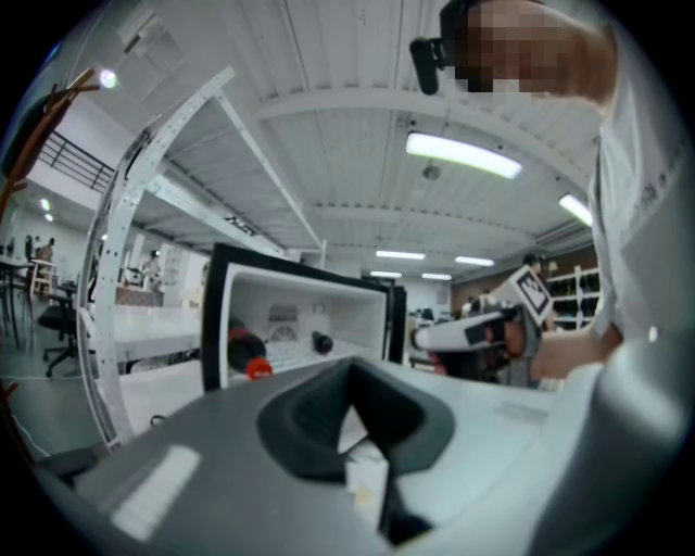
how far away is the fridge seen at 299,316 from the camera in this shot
approximately 18.5 in
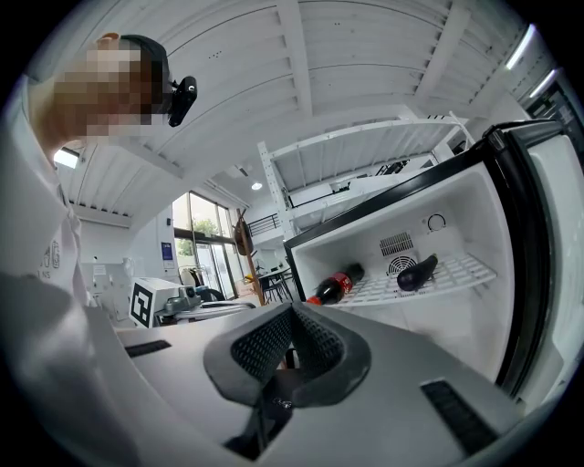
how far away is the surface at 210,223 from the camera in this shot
approximately 192.7 in
